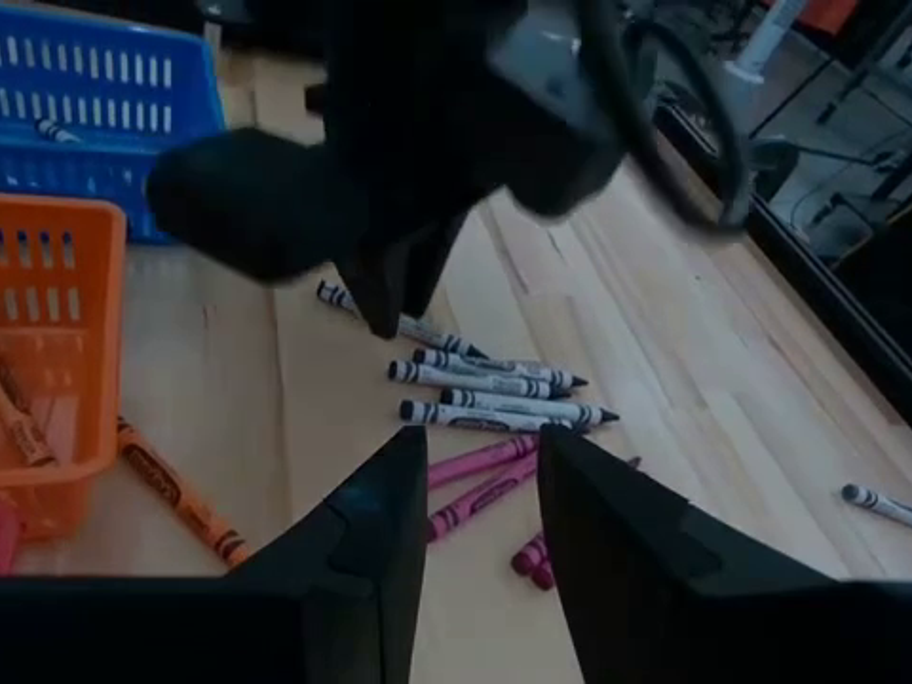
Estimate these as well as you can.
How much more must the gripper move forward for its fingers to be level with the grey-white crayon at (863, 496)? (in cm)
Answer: 17.6 cm
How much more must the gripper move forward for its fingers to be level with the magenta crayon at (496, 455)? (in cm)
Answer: 13.6 cm
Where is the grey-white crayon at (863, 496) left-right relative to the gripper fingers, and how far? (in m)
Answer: right by 0.219 m
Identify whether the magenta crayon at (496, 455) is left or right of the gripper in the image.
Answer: right
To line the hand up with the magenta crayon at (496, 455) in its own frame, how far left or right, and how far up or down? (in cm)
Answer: right by 2.1 cm and down by 8.2 cm
